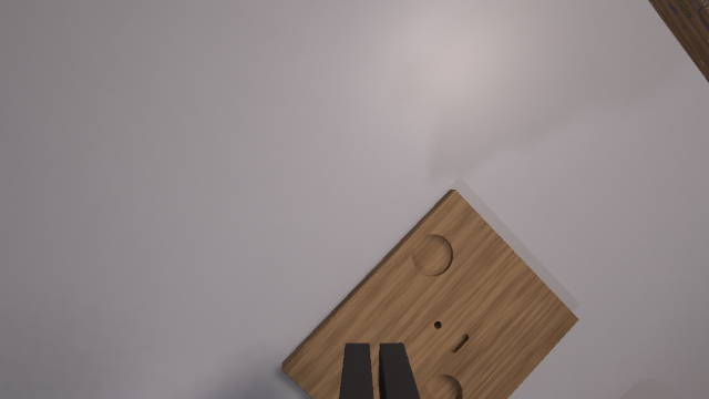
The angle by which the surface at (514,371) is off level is 0 degrees.
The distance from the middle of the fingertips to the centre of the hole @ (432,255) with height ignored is 2.2 in.
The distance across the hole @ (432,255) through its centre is 1.0 in.
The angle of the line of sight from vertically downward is 7 degrees.
